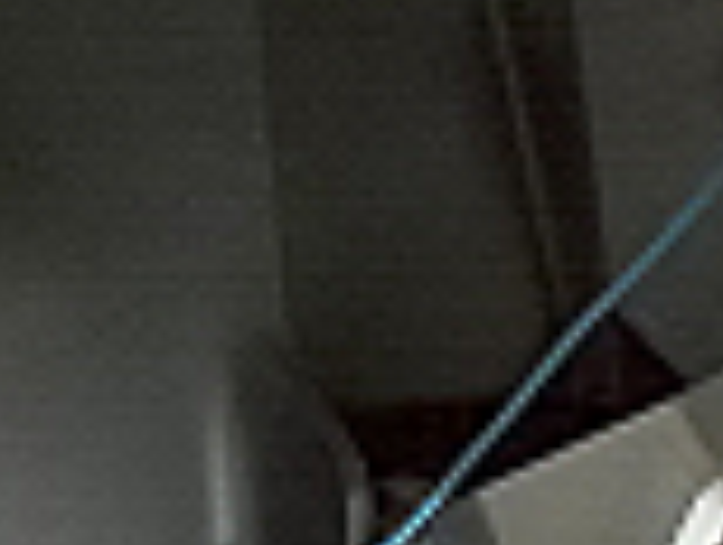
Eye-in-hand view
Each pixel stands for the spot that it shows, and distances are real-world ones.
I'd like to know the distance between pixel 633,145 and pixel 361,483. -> roughly 27.3 centimeters
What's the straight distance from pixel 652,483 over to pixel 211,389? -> roughly 15.2 centimeters
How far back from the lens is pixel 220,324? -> roughly 33.1 centimeters
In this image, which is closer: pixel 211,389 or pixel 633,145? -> pixel 211,389
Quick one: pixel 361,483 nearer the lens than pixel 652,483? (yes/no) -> no
